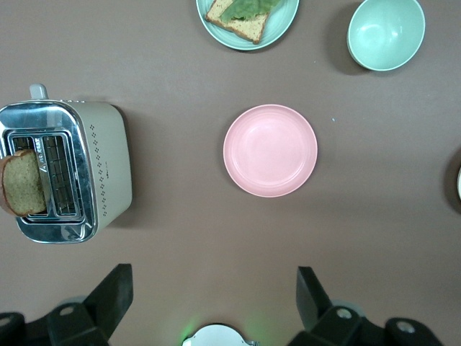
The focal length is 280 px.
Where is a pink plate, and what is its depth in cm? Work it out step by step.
Pixel: (269, 142)
Endpoints: (223, 151), (317, 151)
Size in the image = 317 - 223 = 94 px
Actual size ≈ 20.2 cm
Distance = focal length · actual size / size in the image = 280 · 20.2 / 94 = 60.2 cm
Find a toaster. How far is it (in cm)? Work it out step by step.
Pixel: (77, 137)
Endpoints: (59, 100), (72, 242)
Size in the image = √((72 - 59)² + (242 - 100)²) = 143 px
Actual size ≈ 25.3 cm
Distance = focal length · actual size / size in the image = 280 · 25.3 / 143 = 49.5 cm
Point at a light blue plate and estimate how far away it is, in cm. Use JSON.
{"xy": [282, 16], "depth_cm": 54.4}
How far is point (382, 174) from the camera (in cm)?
61.5
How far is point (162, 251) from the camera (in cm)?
68.7
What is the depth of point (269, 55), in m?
0.574
